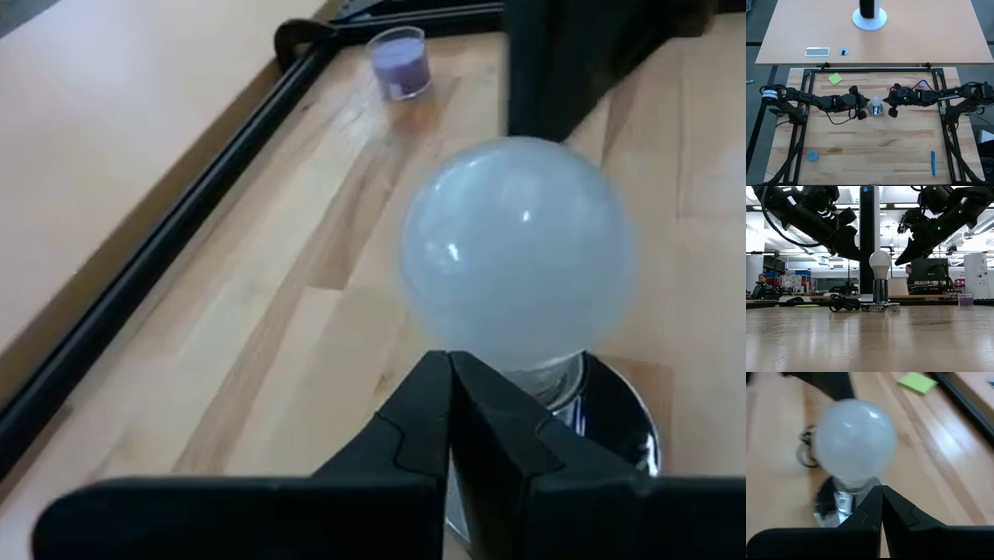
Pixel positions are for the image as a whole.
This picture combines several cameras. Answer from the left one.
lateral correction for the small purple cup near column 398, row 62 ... Left.
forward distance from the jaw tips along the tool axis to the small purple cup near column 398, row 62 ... 36.9 centimetres.
